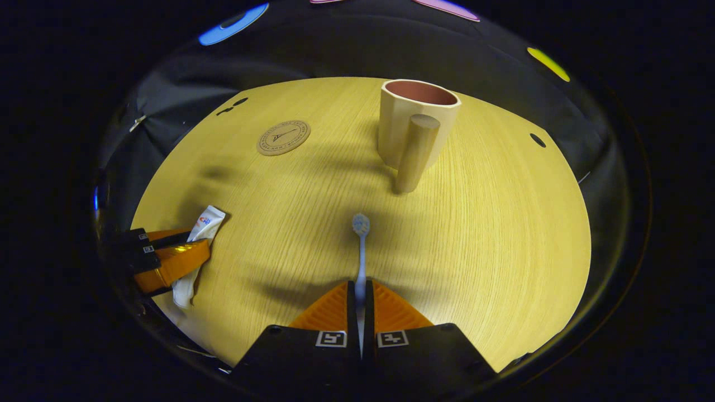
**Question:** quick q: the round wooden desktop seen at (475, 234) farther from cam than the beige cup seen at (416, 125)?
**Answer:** Yes.

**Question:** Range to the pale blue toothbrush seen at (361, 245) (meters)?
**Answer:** 0.164

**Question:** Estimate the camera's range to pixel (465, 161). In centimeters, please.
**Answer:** 21.5

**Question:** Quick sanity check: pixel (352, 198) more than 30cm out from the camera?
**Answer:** No.

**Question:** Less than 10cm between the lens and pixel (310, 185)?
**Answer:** No.

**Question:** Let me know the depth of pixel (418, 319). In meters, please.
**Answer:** 0.080

